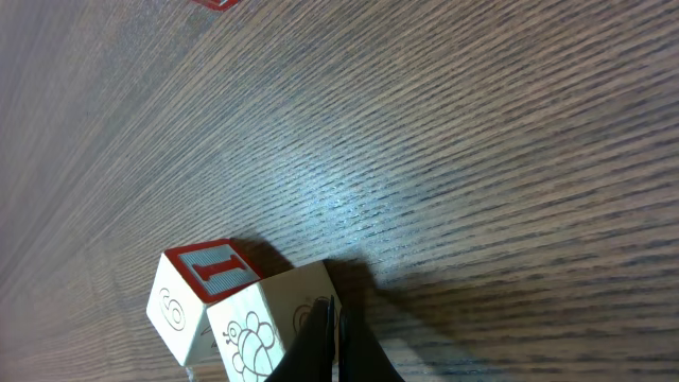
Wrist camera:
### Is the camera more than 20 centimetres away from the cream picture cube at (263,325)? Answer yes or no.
no

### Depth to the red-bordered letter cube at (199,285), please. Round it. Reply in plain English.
The red-bordered letter cube at (199,285) appears at a camera distance of 12 centimetres.

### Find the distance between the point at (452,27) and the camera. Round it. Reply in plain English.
From the lens, the point at (452,27) is about 9 centimetres away.

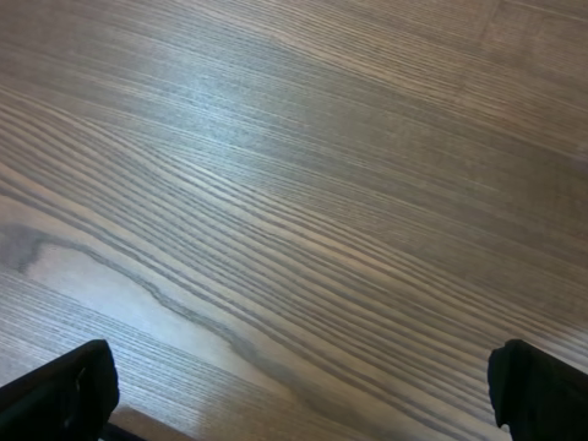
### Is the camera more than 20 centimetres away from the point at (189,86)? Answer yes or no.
yes

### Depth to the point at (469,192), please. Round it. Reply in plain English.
The point at (469,192) appears at a camera distance of 31 centimetres.

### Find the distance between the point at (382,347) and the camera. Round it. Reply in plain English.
From the lens, the point at (382,347) is about 32 centimetres away.

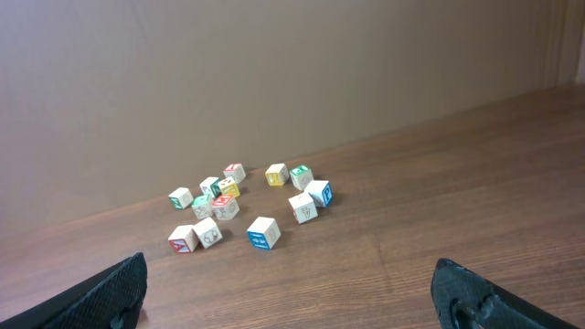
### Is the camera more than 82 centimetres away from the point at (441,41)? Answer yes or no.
no

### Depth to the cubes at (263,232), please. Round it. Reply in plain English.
The cubes at (263,232) appears at a camera distance of 38 centimetres.

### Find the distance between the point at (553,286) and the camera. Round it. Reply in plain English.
From the lens, the point at (553,286) is about 25 centimetres away.

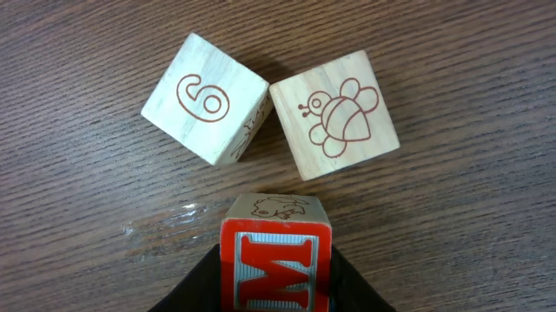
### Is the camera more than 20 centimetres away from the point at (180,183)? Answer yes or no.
no

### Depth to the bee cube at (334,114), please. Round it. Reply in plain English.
The bee cube at (334,114) appears at a camera distance of 8 centimetres.

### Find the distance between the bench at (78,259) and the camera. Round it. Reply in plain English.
From the lens, the bench at (78,259) is about 12 centimetres away.

